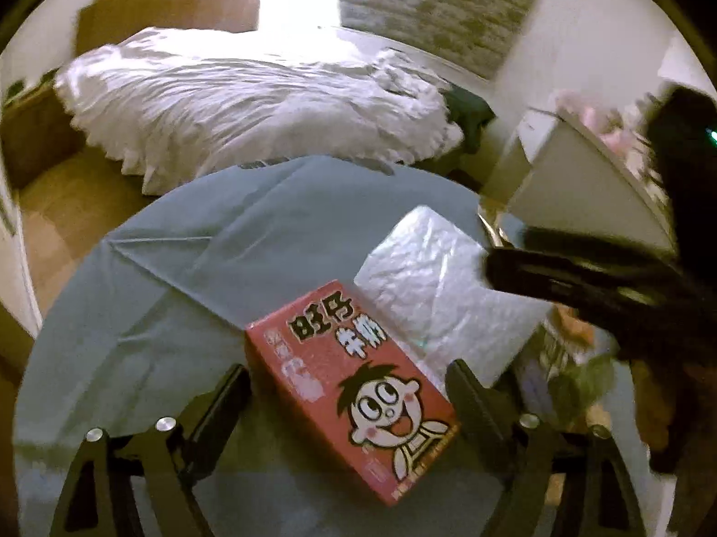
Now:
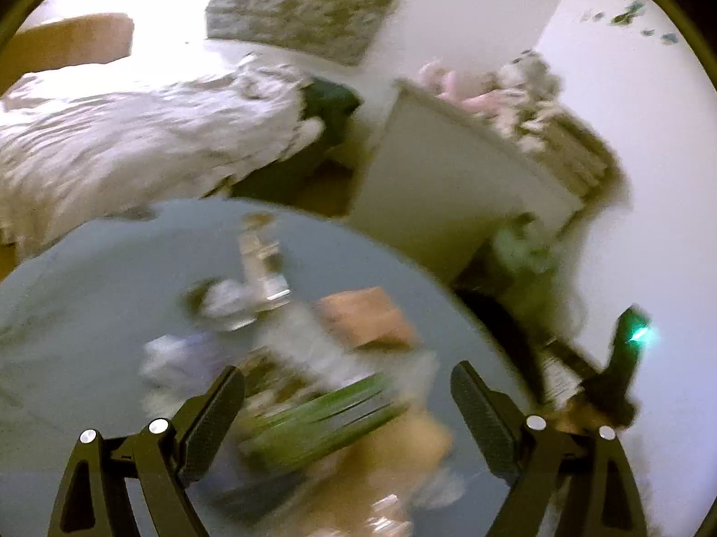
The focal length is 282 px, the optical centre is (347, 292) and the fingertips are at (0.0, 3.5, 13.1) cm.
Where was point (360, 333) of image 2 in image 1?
[573, 327]
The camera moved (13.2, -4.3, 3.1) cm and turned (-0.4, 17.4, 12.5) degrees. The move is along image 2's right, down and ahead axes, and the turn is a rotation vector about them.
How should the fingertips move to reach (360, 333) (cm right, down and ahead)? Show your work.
In image 1: (573, 327)
Lens distortion: too large to triangulate
Depth ≈ 21.8 cm
Right of the camera = (x − centre x) × depth / focal length = (360 − 347) × 21.8 / 282 = 1.0 cm
Down from the camera = (y − centre y) × depth / focal length = (333 − 292) × 21.8 / 282 = 3.2 cm
From the fingertips = (right, down, depth) − fingertips = (1.0, 3.2, 21.8) − (0.0, 3.5, 13.1) = (1.0, -0.3, 8.7) cm
If I closed now, would that point be between the fingertips? no
